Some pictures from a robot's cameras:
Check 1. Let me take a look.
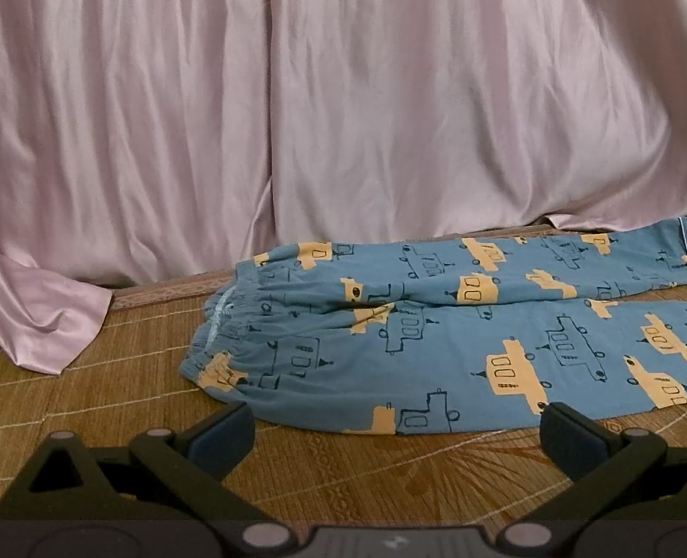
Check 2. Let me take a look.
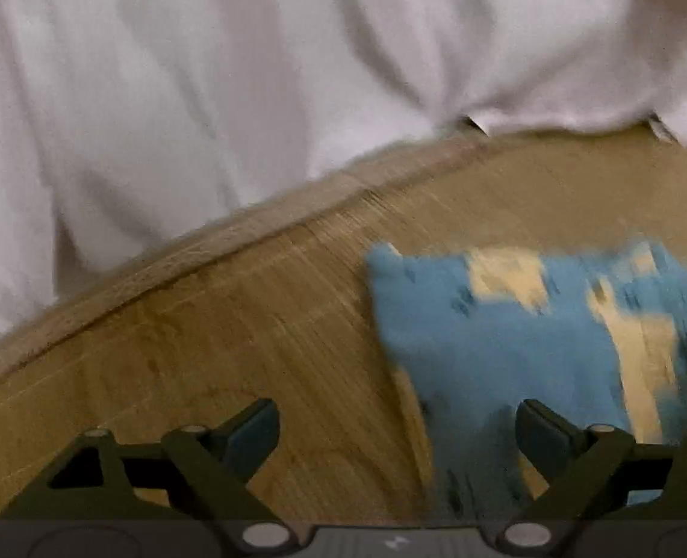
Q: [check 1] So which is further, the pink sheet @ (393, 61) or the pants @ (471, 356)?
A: the pink sheet
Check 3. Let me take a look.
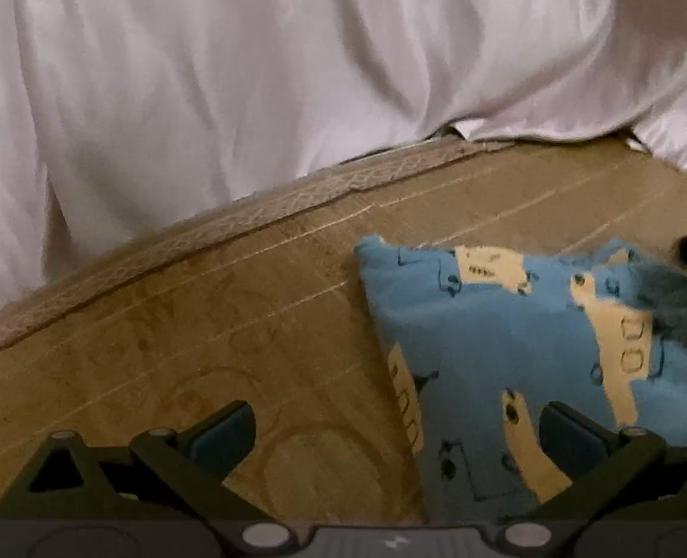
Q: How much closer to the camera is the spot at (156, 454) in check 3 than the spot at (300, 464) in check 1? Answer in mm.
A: 180 mm
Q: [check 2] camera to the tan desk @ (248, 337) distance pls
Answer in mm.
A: 260 mm
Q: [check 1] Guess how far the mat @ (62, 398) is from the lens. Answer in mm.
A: 319 mm
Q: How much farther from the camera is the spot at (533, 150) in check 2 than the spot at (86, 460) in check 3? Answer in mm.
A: 326 mm
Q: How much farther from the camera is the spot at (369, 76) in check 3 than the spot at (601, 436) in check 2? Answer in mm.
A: 311 mm
